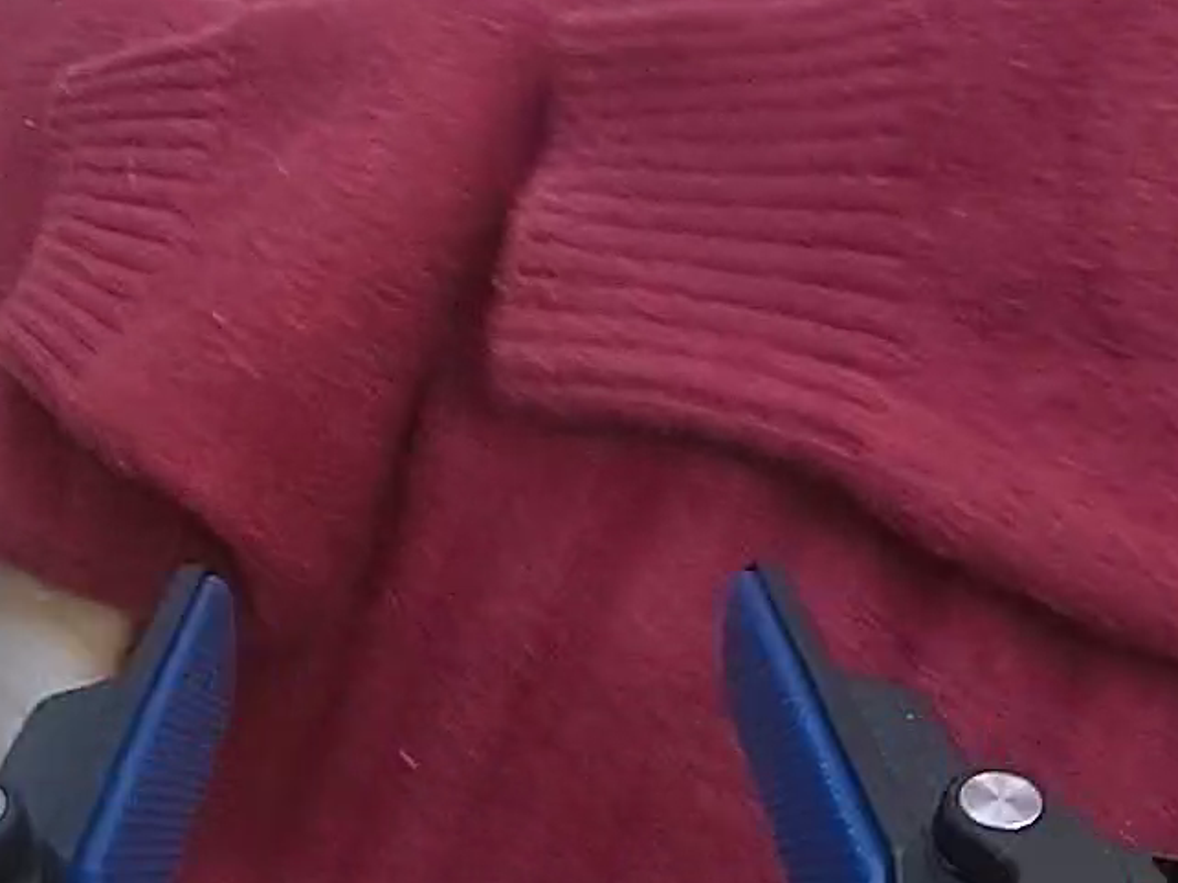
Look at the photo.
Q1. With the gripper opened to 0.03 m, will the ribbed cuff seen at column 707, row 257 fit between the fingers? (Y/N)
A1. N.

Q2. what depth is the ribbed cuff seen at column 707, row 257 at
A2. 174 mm.

